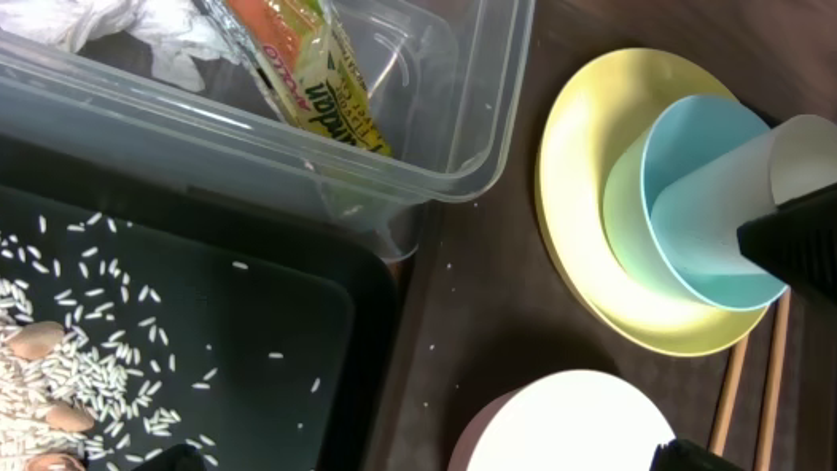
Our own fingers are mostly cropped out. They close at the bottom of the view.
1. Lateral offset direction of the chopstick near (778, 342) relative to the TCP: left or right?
right
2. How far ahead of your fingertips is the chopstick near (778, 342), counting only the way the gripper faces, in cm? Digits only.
21.6
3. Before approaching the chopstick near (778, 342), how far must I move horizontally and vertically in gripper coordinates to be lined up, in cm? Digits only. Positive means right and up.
(23.2, -10.9)
